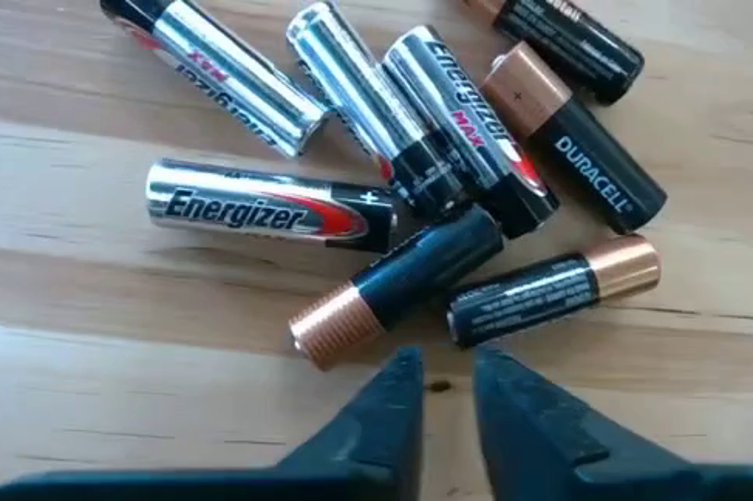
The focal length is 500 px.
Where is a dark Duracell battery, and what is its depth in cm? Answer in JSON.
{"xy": [546, 116], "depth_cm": 11.0}
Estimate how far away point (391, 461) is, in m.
0.059
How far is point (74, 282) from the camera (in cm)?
10.9
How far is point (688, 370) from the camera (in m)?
0.125
